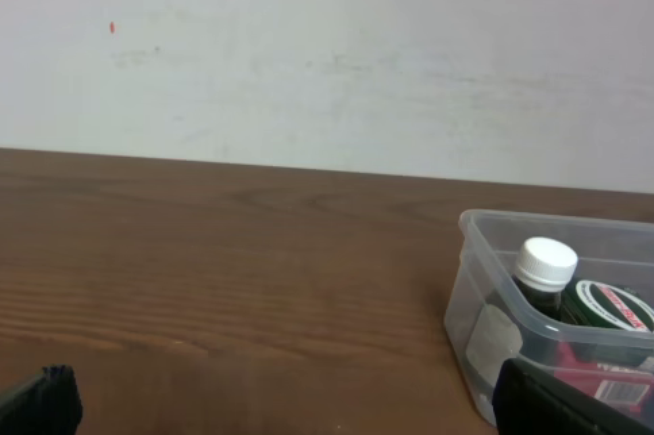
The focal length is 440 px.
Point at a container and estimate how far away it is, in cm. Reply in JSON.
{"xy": [641, 256], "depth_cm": 33.2}
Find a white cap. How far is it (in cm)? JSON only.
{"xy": [547, 260], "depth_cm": 25.1}
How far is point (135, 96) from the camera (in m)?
0.559
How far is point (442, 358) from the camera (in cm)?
33.1
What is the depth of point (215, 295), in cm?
37.5
